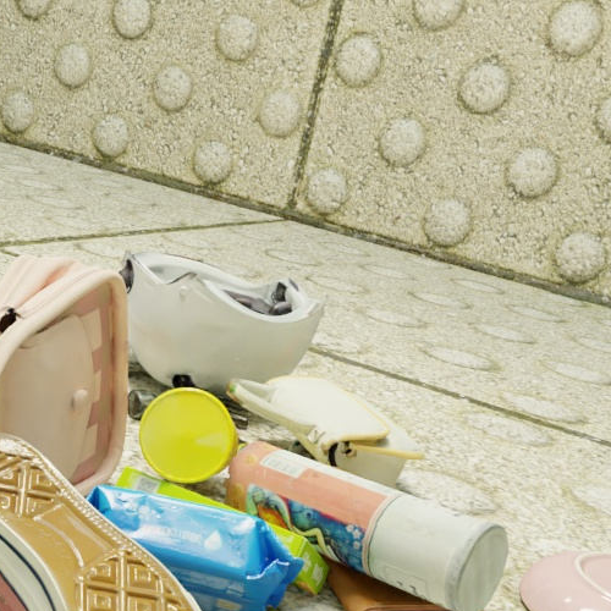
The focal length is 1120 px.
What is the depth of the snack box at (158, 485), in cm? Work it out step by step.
Opposite edges: (128, 467), (327, 578)
Physical span across the line of sight ~ 17.3 cm
Span in pixels = sqrt((327 - 128)**2 + (578 - 467)**2) = 228 px
Depth = focal length * physical span / span in pixels = 1120 * 17.3 / 228 = 85.0 cm
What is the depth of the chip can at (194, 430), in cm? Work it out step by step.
Opposite edges: (138, 436), (238, 437)
Physical span across the line of sight ~ 8.4 cm
Span in pixels = sqrt((238 - 138)**2 + (437 - 436)**2) = 100 px
Depth = focal length * physical span / span in pixels = 1120 * 8.4 / 100 = 94.1 cm
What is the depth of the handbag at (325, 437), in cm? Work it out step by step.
Opposite edges: (243, 380), (393, 487)
Physical span across the line of sight ~ 18.3 cm
Span in pixels = sqrt((393 - 243)**2 + (487 - 380)**2) = 184 px
Depth = focal length * physical span / span in pixels = 1120 * 18.3 / 184 = 111.4 cm
